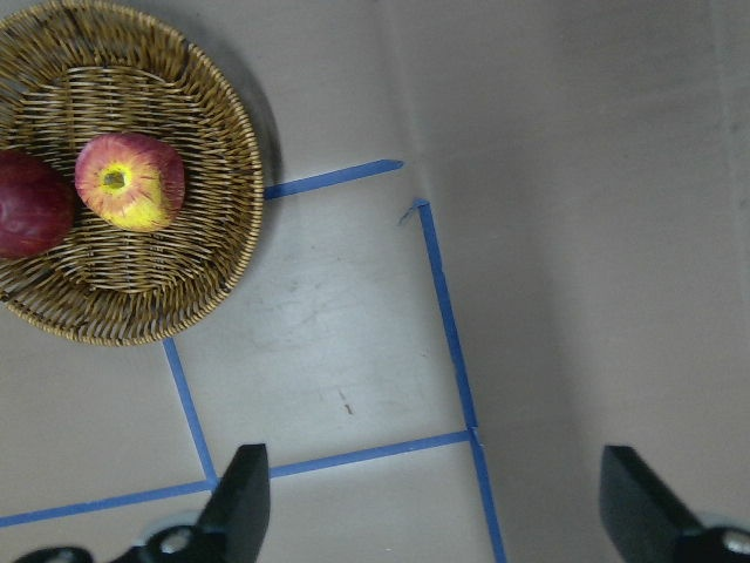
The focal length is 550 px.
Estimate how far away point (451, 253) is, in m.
0.442
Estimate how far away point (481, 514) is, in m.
0.495
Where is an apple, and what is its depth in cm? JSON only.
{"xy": [129, 173], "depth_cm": 37.3}
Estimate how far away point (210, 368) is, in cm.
47.3
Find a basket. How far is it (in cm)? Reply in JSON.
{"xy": [91, 67], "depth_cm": 41.3}
